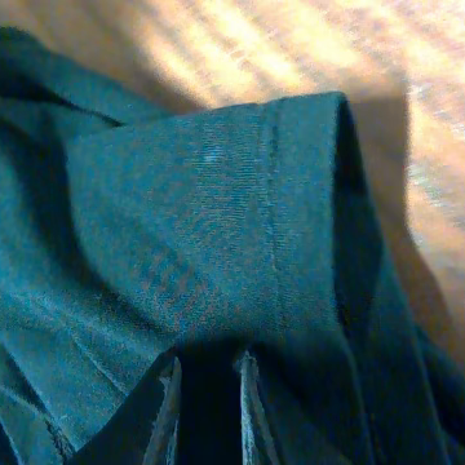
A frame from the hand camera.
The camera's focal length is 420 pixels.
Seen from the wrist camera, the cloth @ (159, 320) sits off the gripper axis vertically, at 1.3 centimeters up.
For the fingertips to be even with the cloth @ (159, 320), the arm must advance 0.6 centimeters.
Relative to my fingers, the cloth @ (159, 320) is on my left.
